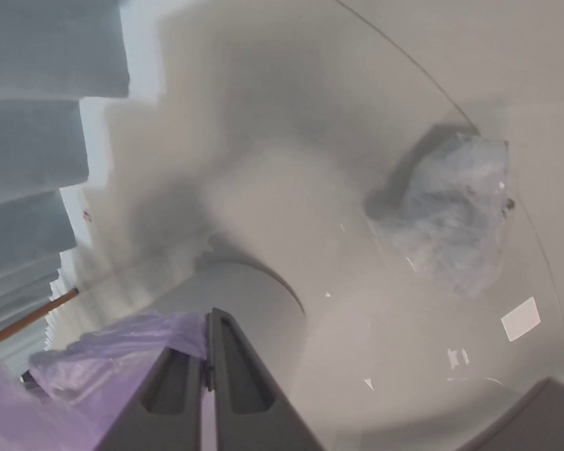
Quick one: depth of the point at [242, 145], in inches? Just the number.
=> 10
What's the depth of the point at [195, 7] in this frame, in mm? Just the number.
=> 202
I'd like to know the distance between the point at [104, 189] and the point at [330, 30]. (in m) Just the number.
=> 0.42
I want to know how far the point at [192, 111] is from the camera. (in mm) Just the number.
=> 254
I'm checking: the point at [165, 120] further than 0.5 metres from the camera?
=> no
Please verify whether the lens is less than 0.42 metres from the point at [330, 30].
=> yes
